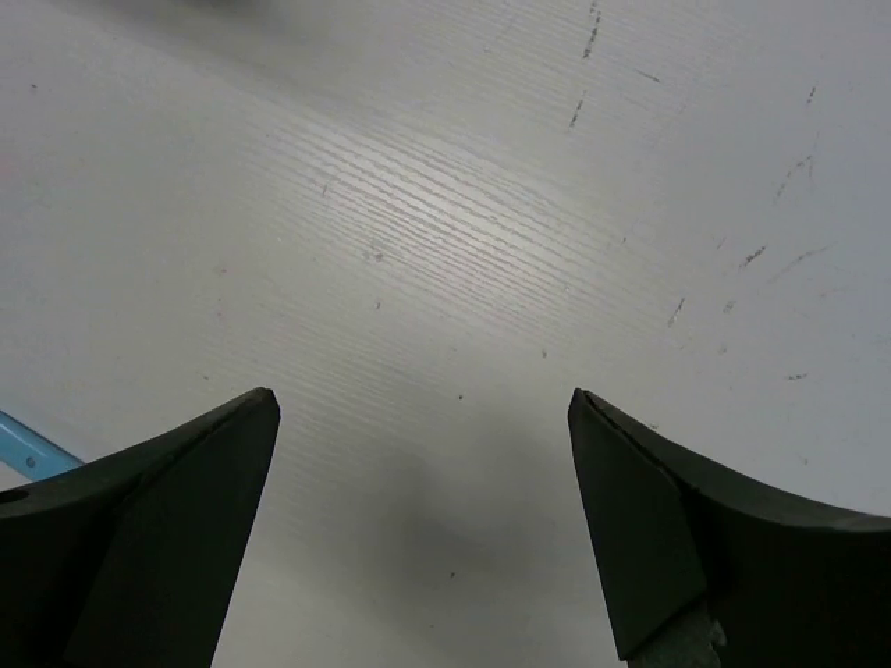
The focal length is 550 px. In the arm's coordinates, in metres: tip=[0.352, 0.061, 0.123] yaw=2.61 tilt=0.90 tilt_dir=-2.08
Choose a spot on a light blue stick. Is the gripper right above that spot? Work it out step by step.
Light blue stick: pixel (25, 451)
Going straight down, the gripper lands at: (439, 380)
Offset right in the image ≈ -0.199 m
Offset up in the image ≈ -0.036 m
Image right, in the arm's axes = (cos(yaw), sin(yaw)) = (cos(2.61), sin(2.61)) = (-0.862, 0.507)
Image up, in the arm's axes = (-sin(yaw), cos(yaw)) = (-0.507, -0.862)
Move = offset right × image right + offset up × image up = -0.199 × (-0.862, 0.507) + (-0.036) × (-0.507, -0.862) = (0.190, -0.070) m
Target = tip + move = (0.352, 0.061) + (0.190, -0.070) = (0.542, -0.009) m
Length of the move = √(0.190² + (-0.070)²) = 0.202 m
Lined up (within 0.02 m)? 0.202 ≥ 0.02, so no
